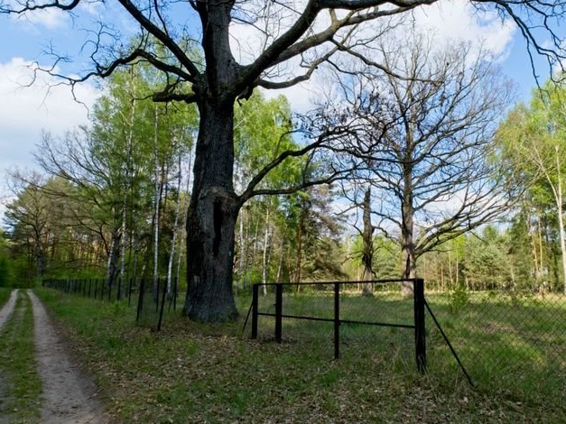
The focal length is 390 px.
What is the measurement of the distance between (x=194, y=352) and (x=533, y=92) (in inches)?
987

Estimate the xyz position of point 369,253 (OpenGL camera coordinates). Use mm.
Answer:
(4712, -2195, -20192)

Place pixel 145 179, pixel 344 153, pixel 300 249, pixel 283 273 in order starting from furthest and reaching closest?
1. pixel 283 273
2. pixel 300 249
3. pixel 145 179
4. pixel 344 153

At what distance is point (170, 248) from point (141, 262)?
11.6 feet

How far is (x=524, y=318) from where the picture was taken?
8355mm

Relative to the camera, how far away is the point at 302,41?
33.6 ft

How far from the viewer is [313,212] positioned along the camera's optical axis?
1042 inches

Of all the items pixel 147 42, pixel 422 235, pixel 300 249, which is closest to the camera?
pixel 147 42

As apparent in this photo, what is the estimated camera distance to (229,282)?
10.2 m

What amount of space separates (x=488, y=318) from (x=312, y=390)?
6.75 metres

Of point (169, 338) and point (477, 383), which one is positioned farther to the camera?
point (169, 338)

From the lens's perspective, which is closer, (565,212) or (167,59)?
(167,59)

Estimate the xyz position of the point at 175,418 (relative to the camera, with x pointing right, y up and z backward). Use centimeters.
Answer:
(-121, -241, -468)

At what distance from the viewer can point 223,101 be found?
1029cm

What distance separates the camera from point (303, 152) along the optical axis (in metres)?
10.0

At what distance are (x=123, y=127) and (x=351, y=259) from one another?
17.1 m

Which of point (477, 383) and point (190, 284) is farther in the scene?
point (190, 284)

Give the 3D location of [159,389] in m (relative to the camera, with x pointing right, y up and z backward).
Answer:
(-1.69, -2.49, -5.67)

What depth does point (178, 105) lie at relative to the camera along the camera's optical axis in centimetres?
2087

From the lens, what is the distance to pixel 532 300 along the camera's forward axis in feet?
22.2

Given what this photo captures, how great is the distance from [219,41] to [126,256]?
64.4ft

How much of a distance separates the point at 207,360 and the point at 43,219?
44.1 metres

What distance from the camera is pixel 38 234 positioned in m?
43.4
